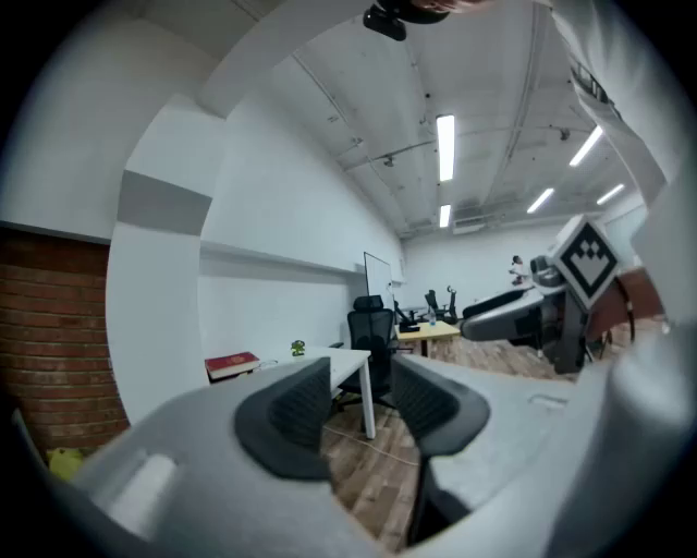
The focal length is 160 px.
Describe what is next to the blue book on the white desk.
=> The book is red, not blue; a small green object is near it.
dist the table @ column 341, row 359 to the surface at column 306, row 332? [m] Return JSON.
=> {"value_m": 0.51}
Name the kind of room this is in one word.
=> Office
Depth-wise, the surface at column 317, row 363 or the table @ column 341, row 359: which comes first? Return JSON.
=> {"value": "surface at column 317, row 363"}
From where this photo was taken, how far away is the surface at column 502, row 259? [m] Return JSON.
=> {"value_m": 3.51}
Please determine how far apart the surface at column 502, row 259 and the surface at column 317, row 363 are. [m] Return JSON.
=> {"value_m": 5.32}
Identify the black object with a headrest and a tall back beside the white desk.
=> An office chair
